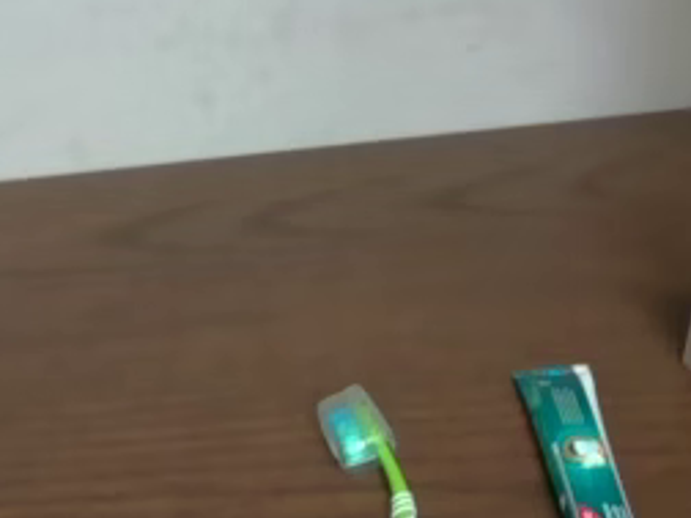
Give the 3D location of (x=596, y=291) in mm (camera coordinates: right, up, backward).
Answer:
(128, -17, -465)

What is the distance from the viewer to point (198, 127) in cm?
61.8

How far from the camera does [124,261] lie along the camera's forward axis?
505 millimetres

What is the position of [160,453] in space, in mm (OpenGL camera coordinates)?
(-77, -81, -367)

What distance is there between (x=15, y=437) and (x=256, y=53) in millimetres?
320

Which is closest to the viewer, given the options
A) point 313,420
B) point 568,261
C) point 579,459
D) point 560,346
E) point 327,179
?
point 579,459

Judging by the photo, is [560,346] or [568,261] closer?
[560,346]

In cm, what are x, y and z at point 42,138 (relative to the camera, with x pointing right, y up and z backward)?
(-20.8, 8.3, -60.2)

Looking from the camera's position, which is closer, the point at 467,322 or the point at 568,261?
the point at 467,322

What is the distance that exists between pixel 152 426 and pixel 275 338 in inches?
3.19

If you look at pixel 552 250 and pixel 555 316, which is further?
pixel 552 250

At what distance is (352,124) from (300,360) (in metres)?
0.262

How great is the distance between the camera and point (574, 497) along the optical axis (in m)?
0.315

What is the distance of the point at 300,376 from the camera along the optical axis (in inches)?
16.10

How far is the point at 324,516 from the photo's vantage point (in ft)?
1.098

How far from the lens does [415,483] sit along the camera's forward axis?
348 millimetres

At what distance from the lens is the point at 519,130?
0.655 meters

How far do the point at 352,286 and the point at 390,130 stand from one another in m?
0.202

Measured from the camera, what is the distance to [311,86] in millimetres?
618

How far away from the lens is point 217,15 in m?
0.582

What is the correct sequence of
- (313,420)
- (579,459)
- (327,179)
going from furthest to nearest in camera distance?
(327,179), (313,420), (579,459)

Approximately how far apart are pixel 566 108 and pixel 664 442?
0.348 metres

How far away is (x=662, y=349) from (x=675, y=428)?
58 mm
